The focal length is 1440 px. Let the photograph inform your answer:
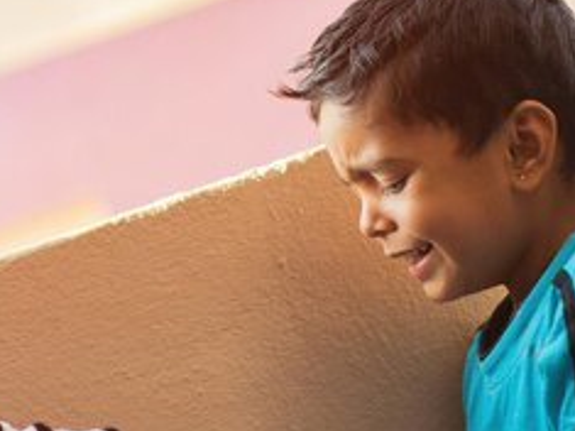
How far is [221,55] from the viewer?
7.01 m

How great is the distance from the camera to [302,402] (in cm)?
130

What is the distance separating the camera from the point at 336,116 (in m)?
1.17

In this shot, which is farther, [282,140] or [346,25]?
[282,140]

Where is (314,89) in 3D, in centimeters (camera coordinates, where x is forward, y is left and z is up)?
(120, -2, 11)

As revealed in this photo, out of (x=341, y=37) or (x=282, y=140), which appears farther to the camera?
(x=282, y=140)

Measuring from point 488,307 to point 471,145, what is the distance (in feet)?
0.84

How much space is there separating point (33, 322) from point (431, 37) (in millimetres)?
410

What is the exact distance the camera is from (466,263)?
1153 millimetres

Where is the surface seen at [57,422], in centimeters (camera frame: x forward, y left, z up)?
(123, 20, -18)

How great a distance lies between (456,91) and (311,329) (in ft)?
0.91

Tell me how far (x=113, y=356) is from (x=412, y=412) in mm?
280

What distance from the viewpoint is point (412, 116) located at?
1.13 metres

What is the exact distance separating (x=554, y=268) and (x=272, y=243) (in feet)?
0.85

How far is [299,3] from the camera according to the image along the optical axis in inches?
280

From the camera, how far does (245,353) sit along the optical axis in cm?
128

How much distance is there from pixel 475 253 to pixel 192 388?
28 cm

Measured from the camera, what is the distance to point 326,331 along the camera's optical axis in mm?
1294

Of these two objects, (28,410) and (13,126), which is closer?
(28,410)

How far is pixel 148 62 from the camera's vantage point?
7012mm

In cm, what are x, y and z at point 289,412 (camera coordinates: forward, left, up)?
(129, 0, -17)
